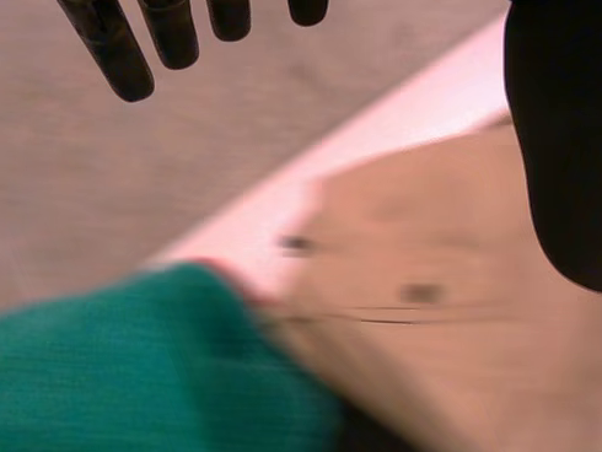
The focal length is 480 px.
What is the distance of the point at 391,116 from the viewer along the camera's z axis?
2.219 ft

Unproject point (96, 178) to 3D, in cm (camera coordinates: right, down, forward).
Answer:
(-26.0, -6.1, 62.4)

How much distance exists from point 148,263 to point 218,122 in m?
0.218

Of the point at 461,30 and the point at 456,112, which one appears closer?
the point at 456,112

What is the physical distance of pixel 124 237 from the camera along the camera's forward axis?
657 mm

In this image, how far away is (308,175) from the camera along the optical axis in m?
0.655

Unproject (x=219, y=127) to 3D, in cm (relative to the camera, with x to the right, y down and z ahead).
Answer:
(-11.2, -13.7, 66.7)

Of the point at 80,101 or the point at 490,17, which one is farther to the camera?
the point at 490,17

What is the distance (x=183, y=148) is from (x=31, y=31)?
216 millimetres

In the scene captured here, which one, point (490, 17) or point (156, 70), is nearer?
point (156, 70)

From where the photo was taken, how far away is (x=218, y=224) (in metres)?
0.672

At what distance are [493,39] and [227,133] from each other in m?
0.439

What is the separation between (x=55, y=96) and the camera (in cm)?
58.0

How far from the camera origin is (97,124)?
0.607m

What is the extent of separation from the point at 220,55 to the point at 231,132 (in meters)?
0.103

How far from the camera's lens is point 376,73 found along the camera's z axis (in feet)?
2.436

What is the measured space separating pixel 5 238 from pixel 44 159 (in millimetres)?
109

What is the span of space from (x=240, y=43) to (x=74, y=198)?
29.6 centimetres

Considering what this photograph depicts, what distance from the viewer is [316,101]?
0.715 meters

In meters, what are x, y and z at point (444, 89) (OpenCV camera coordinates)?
(0.201, -0.193, 0.662)

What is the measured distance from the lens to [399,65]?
0.756 metres
